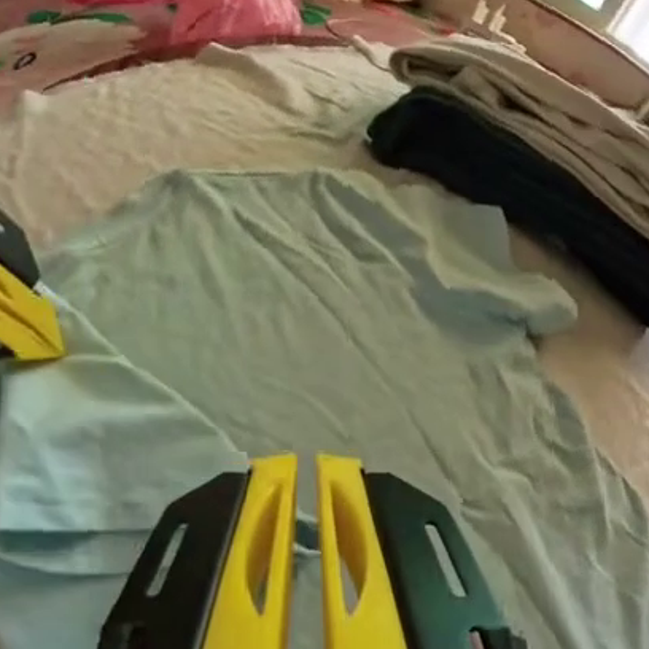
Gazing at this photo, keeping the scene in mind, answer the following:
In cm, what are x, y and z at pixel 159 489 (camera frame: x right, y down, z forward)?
(-8.4, 8.0, 20.6)

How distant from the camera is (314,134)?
1.546ft

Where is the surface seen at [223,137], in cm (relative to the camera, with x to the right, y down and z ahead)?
(-9.4, -18.8, 42.9)

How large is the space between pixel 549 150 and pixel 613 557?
38.5cm

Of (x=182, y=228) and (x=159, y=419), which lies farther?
(x=182, y=228)

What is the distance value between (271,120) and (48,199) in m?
0.245

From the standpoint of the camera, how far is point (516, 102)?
0.440 meters

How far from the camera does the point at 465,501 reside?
0.250 meters

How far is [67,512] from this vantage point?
18.0 centimetres

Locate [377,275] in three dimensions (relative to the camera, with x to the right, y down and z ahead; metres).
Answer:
(0.041, -0.038, 0.352)

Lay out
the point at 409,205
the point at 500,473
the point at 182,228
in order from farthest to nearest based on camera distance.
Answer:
the point at 409,205 → the point at 182,228 → the point at 500,473

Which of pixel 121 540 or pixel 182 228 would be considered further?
pixel 182 228

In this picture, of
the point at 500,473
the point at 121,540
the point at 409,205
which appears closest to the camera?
the point at 121,540

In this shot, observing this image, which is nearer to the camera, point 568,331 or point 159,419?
point 159,419

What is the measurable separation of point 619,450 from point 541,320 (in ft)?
0.417

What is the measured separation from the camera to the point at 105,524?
186 millimetres

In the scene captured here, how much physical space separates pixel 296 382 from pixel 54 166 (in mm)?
299

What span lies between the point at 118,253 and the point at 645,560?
45.5cm

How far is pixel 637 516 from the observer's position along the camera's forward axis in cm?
28.5

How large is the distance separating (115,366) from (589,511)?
0.331 meters

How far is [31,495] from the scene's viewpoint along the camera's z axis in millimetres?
175

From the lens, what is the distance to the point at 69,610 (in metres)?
0.158

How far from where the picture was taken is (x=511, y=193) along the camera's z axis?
0.452 meters
